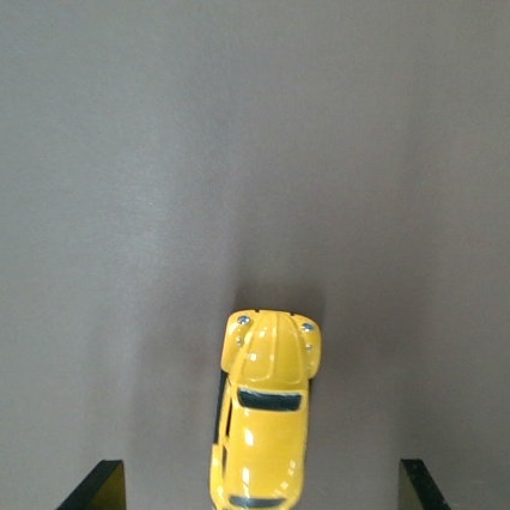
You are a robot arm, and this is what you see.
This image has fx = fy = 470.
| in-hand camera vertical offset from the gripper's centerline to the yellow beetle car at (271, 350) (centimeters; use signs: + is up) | +3 |
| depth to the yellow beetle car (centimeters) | 22 |
